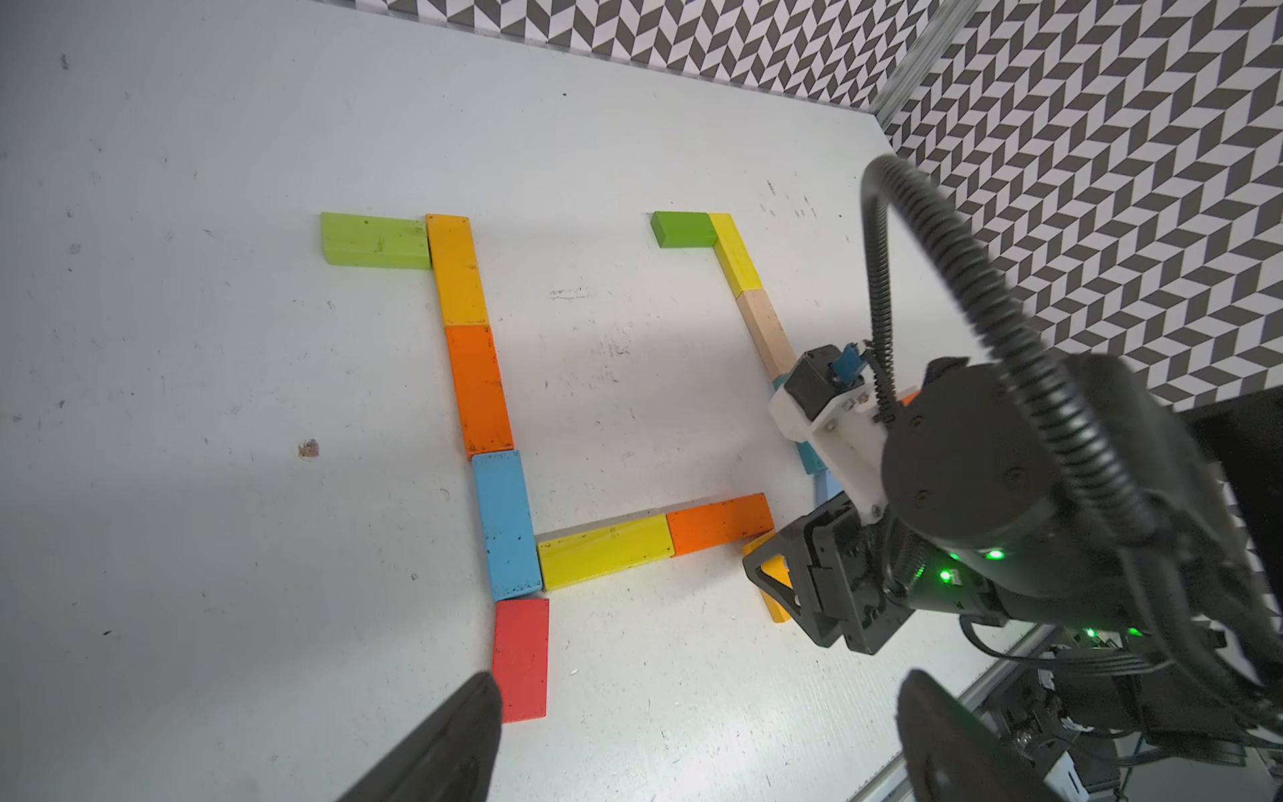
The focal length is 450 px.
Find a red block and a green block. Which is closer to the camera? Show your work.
Red block: pixel (522, 657), depth ≈ 26.0 cm
Green block: pixel (376, 240), depth ≈ 31.3 cm
Depths: 26.0 < 31.3
Closer: red block
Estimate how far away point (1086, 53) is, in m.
0.566
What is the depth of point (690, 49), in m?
0.552
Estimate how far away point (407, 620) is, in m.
0.253
